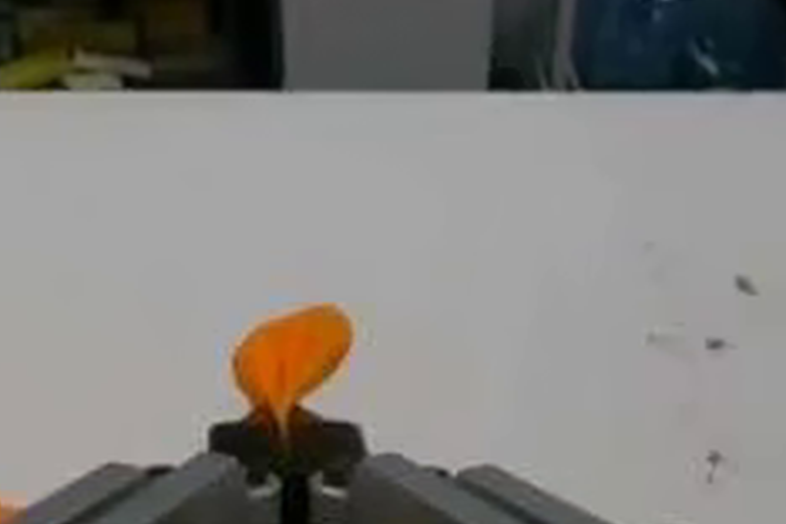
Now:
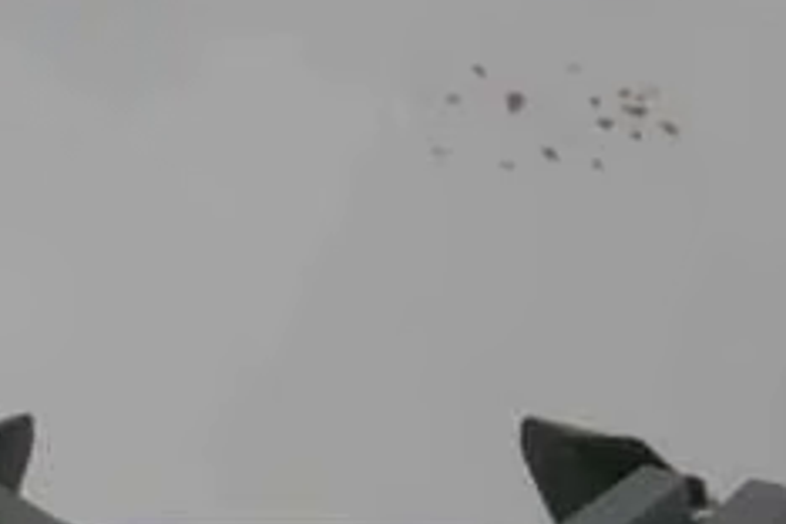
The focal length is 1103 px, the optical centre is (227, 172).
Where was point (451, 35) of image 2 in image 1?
[688, 225]
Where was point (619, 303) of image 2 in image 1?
out of view
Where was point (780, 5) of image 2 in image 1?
out of view
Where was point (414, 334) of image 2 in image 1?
out of view
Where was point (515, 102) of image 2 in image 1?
out of view
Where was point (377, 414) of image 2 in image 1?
out of view
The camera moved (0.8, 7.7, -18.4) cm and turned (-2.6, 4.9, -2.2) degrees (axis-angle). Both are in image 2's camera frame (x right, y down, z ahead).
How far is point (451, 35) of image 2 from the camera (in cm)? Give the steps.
In image 1: (688, 225)
Lens distortion: small
With the camera's turn undone = (688, 225) rotated by (2.6, -4.9, 2.2) degrees = (579, 189)
Shift in y = 189 − 35 = 154 px
Pixels from centre = 189 − 172 = 17 px
Depth = (focal length × move down − pixels from centre × move ahead) / shift = (1103 × 7.7 − 17 × (-18.4)) / 154 = (8493.1 − (-312.8)) / 154 = 8805.9 / 154 = 57.2 cm
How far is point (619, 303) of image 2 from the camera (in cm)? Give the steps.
In image 1: out of view, so can't triangulate
Depth ≈ 40.5 cm
